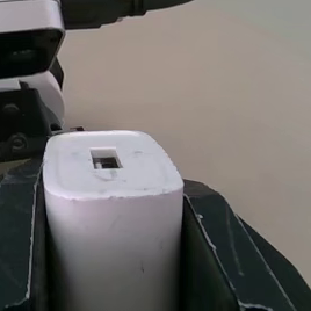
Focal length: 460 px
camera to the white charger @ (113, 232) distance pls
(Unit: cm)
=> 6.9cm
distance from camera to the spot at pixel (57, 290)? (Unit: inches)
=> 2.9in
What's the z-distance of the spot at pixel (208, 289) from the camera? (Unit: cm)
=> 6.7cm
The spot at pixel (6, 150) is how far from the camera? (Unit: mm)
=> 155mm
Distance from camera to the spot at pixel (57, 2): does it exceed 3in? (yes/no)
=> yes
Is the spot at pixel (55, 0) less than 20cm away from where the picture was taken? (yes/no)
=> yes
